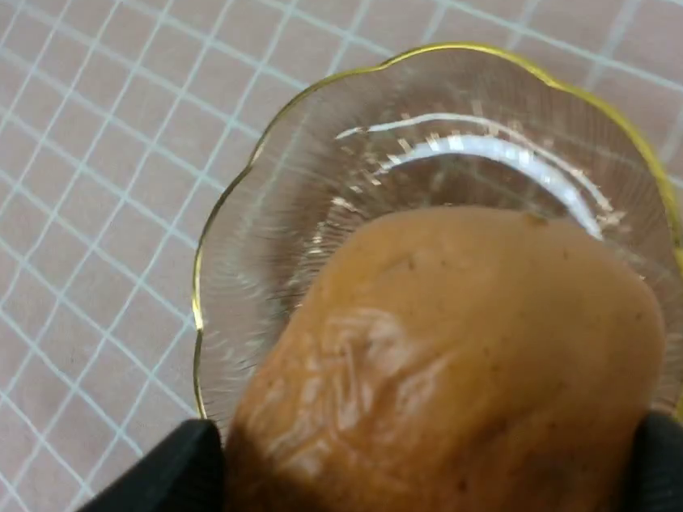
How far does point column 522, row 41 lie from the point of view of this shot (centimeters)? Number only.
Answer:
39.0
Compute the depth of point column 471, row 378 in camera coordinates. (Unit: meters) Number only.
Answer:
0.097
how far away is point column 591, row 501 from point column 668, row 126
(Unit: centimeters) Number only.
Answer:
28.3
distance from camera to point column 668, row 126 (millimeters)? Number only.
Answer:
344
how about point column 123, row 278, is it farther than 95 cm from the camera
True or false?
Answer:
False.
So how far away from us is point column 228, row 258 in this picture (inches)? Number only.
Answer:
16.8
